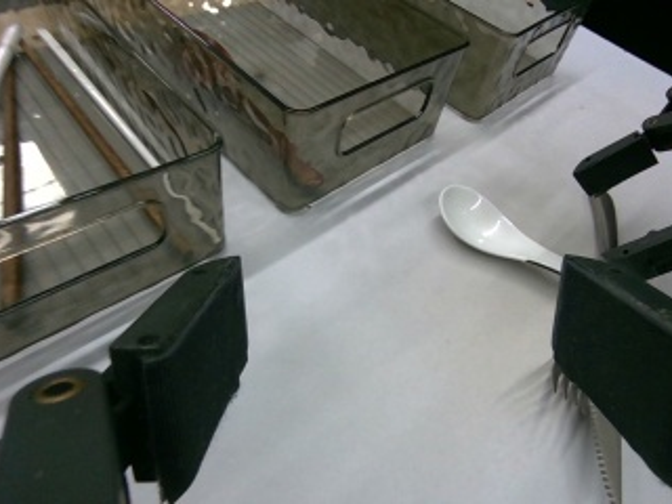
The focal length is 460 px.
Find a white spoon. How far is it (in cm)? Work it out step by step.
Pixel: (481, 225)
Edge pixels: (442, 195), (532, 264)
Span in pixels = sqrt((532 - 442)^2 + (264 - 195)^2) = 113 px
Real span: about 7.0 cm
Distance from the camera = focal length * real span / span in pixels = 460 * 7.0 / 113 = 28.5 cm
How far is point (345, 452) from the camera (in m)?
0.205
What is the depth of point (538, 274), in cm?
29.0
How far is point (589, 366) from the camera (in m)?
0.090
